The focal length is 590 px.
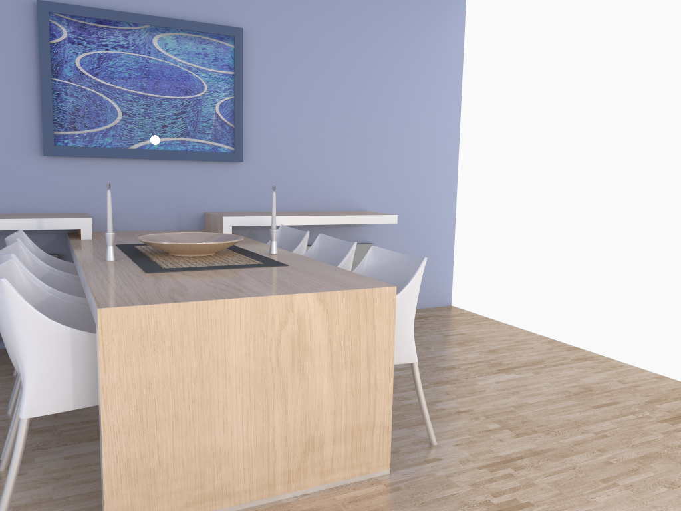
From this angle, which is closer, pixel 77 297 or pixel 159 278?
pixel 159 278

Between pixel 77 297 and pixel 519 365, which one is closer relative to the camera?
pixel 77 297

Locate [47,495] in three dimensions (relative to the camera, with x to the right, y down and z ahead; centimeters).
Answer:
(-101, 82, 202)

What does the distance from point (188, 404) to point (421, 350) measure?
2.24m

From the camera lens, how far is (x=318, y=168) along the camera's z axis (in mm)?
4472

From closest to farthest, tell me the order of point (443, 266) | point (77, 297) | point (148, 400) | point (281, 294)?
point (148, 400) → point (281, 294) → point (77, 297) → point (443, 266)

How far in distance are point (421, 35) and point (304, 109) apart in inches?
47.2

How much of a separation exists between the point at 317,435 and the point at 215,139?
2.55 m

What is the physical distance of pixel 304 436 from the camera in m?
2.04

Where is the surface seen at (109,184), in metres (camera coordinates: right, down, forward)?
(-1.00, -0.31, 2.55)

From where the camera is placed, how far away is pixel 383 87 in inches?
182

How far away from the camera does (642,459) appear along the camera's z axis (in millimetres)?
2388

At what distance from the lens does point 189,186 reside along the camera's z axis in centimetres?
406

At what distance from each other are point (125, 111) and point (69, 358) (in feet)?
7.75

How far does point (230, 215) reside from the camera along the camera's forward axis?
152 inches

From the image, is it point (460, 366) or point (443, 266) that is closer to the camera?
point (460, 366)

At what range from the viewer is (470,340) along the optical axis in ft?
13.4

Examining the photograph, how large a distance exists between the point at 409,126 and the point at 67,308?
3.27 metres

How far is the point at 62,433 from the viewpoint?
250 centimetres

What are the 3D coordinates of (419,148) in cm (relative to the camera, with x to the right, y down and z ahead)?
(65, -88, 485)

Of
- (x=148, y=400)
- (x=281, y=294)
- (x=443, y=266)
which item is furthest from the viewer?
(x=443, y=266)

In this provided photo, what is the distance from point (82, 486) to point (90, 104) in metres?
2.44

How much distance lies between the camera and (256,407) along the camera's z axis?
6.37 ft
